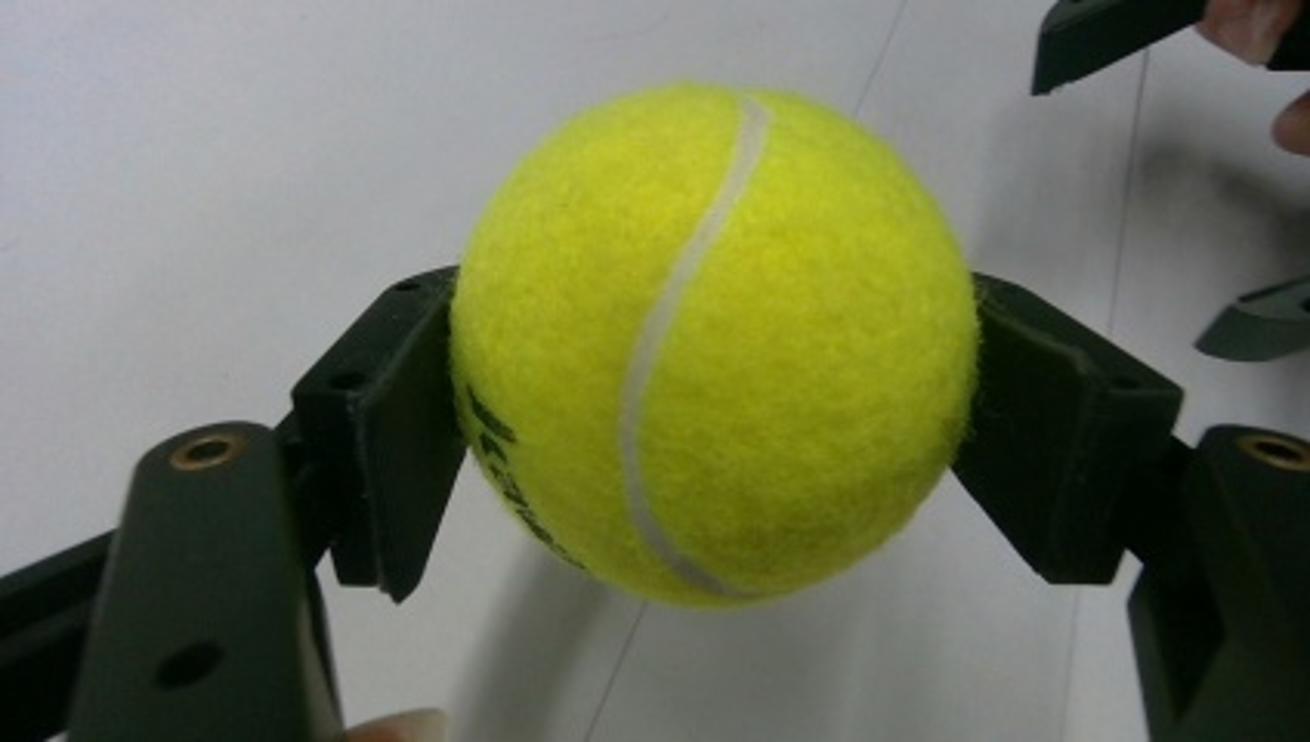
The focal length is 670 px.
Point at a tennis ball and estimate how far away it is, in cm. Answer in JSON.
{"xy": [715, 319], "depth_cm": 5.6}
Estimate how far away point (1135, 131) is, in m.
0.241
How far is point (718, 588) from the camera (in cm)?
7.0
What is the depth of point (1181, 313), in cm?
20.4
